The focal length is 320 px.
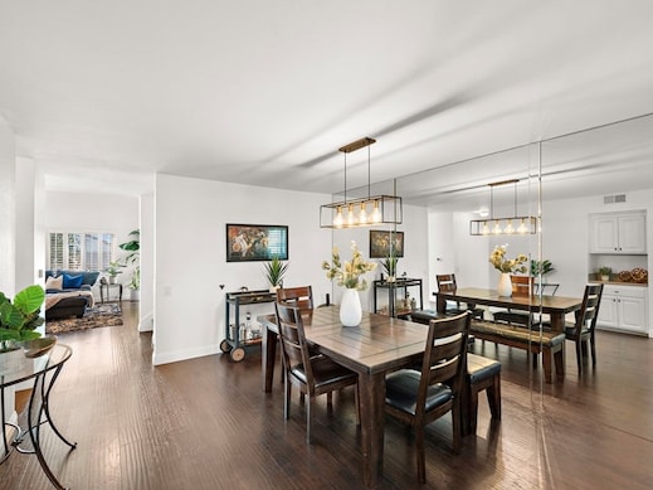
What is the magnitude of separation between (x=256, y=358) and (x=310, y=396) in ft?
7.96

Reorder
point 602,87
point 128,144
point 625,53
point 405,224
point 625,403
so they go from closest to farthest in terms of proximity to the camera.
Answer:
point 625,53 → point 602,87 → point 625,403 → point 128,144 → point 405,224

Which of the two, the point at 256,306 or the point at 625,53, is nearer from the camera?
the point at 625,53

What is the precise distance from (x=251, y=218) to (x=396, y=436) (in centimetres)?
376

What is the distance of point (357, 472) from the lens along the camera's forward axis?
6.90 feet

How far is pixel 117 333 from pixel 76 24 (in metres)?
5.78

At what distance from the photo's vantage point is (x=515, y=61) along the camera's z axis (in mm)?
1695

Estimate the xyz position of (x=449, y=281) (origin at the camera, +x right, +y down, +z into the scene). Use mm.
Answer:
(1409, 416, 3560)

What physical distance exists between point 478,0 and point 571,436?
2.93 meters

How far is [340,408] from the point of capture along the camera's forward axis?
2999 millimetres

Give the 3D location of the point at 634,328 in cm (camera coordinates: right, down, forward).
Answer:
(240, 65, 233)

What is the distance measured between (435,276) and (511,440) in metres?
2.00

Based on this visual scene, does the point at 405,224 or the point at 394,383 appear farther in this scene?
the point at 405,224

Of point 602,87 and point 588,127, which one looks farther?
point 588,127

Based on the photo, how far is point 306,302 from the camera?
3.95 meters

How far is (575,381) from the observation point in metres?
2.77

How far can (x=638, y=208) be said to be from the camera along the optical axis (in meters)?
2.27

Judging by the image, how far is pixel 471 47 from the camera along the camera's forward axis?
160 cm

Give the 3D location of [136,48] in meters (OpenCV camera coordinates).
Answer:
(-0.97, -1.01, 1.77)

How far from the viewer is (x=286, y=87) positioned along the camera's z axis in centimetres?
211

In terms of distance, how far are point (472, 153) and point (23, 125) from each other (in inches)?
158

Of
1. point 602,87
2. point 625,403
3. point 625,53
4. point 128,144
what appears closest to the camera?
point 625,53

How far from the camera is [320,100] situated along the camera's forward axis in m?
2.26
